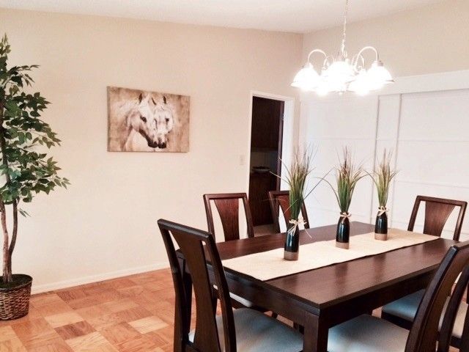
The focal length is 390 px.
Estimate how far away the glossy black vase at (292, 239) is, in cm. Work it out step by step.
Edge pixels: (293, 224), (290, 260)
True span ~ 18.1 cm
Span in pixels = sqrt((293 - 290)**2 + (260 - 224)**2) = 36 px
Distance = focal length * true span / span in pixels = 390 * 18.1 / 36 = 196.1 cm
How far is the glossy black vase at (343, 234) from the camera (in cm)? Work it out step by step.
Edge pixels: (343, 216), (342, 248)
True span ~ 18.2 cm
Span in pixels = sqrt((343 - 342)**2 + (248 - 216)**2) = 32 px
Distance = focal length * true span / span in pixels = 390 * 18.2 / 32 = 221.8 cm
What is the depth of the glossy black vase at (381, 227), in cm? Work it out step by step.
Edge pixels: (381, 211), (381, 240)
True span ~ 18.5 cm
Span in pixels = 240 - 211 = 29 px
Distance = focal length * true span / span in pixels = 390 * 18.5 / 29 = 248.8 cm
